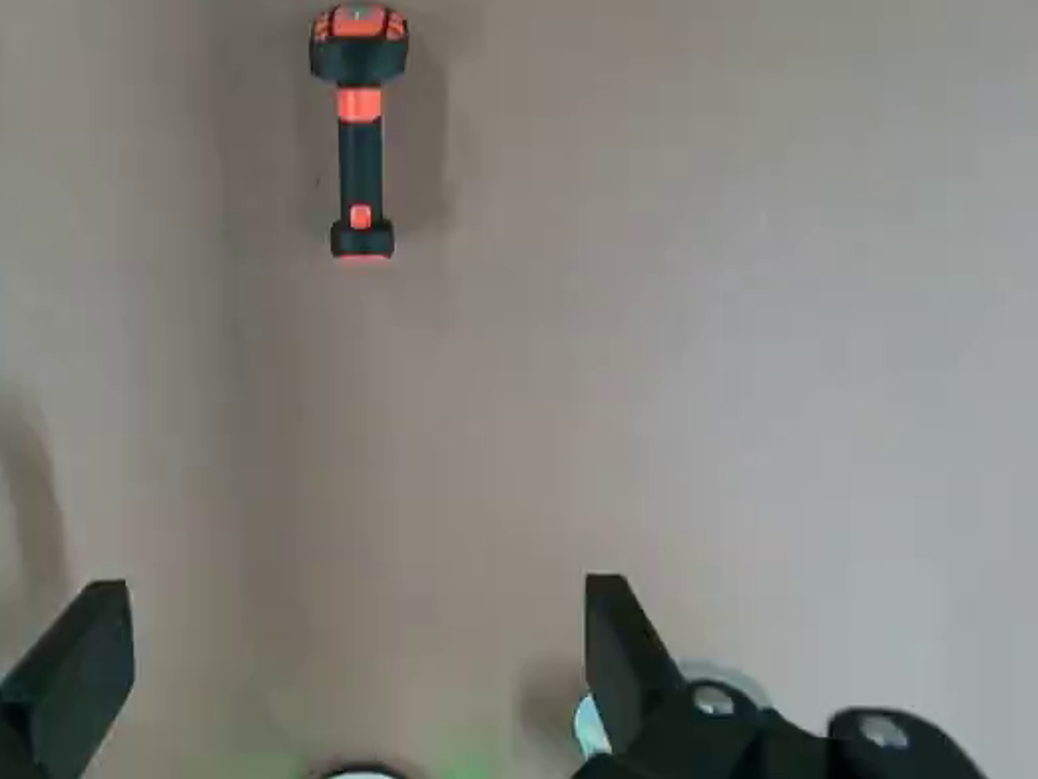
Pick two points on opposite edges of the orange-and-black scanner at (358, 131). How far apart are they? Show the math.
True size: about 18.5 cm
Edge pixels: (358, 2), (358, 258)
Size in pixels = 258 - 2 = 256 px
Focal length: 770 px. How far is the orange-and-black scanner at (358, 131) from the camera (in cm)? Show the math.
Distance from the camera = focal length * true size / size in pixels = 770 * 18.5 / 256 = 55.6 cm
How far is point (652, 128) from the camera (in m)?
0.62
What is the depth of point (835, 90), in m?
0.61
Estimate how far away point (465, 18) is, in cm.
60.4
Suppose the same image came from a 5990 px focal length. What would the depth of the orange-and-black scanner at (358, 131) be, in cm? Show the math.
Distance from the camera = focal length * true size / size in pixels = 5990 * 18.5 / 256 = 432.9 cm
